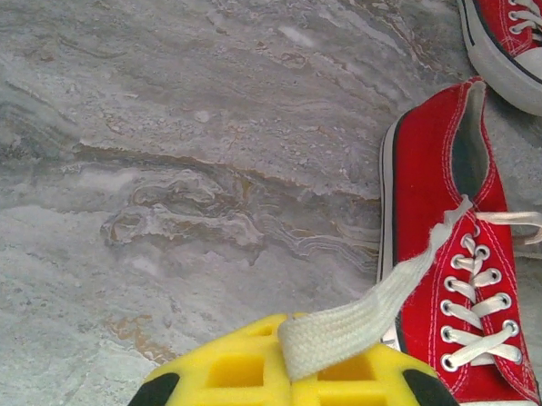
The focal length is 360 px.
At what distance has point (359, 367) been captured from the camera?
0.071 m

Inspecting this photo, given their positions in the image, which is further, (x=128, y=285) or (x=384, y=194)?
(x=384, y=194)

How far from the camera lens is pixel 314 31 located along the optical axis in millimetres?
311

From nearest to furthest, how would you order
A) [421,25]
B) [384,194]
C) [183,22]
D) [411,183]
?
[411,183]
[384,194]
[183,22]
[421,25]

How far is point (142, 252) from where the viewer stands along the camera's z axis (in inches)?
9.17

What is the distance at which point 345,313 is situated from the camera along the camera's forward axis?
0.078 meters

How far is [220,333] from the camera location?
0.738ft

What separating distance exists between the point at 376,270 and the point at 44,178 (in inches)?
9.22

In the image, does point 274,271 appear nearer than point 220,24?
Yes

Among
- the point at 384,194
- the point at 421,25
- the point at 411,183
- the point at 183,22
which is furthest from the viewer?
the point at 421,25

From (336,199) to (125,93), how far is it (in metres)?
0.175

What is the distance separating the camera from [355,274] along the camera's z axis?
0.250 metres

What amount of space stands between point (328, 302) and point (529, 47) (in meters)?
0.269

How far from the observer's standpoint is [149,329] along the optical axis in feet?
0.721

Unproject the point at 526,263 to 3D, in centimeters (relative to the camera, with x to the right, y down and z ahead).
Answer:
(20.2, 4.8, 27.3)

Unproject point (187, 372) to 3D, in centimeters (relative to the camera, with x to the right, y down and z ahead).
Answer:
(-1.5, 3.1, 6.5)

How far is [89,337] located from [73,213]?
0.257 ft

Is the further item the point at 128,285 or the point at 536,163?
the point at 536,163

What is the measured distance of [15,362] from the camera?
20.4 cm

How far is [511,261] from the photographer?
21.8cm

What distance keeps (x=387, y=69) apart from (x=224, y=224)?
0.201 meters

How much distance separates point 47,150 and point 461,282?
28.6 cm

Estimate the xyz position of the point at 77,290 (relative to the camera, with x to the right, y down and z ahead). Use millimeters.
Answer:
(-118, 53, 221)
